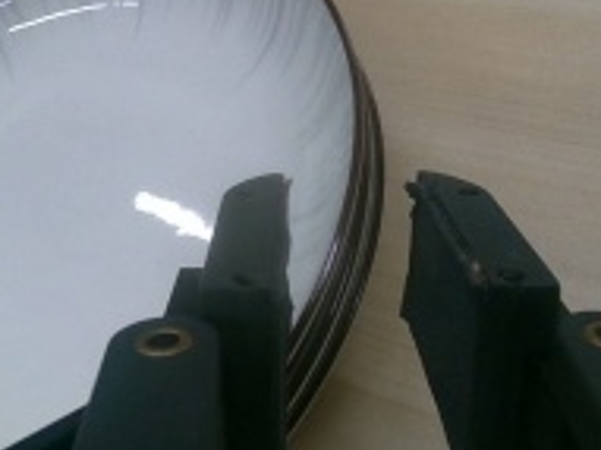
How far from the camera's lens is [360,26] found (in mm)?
214

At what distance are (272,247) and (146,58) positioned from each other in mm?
138

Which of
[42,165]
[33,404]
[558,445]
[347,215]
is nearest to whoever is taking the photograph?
[558,445]

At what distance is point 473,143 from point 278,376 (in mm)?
122

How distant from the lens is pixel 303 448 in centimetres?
15.9

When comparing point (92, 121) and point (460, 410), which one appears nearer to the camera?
point (460, 410)

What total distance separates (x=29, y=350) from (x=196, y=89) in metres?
0.083

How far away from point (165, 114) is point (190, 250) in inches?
1.79

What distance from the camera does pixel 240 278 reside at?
7.7cm

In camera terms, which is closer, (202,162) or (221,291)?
(221,291)

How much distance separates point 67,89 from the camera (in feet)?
0.689

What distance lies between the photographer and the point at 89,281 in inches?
7.07

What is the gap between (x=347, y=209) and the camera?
0.384ft

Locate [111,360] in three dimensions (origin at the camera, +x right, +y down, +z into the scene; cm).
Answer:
(-1.8, 1.3, 6.7)

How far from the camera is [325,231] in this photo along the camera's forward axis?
14.6cm

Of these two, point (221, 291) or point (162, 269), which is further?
point (162, 269)

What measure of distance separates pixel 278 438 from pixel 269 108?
11.1 centimetres

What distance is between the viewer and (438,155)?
0.604 feet

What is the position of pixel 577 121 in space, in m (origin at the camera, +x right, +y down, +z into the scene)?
(0.071, -0.027, 0.176)

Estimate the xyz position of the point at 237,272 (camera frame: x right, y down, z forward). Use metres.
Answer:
(-0.007, 0.005, 0.078)

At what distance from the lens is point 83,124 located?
0.204 meters

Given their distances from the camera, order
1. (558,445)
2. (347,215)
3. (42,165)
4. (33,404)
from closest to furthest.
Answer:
(558,445) < (347,215) < (33,404) < (42,165)

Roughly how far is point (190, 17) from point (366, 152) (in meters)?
0.087
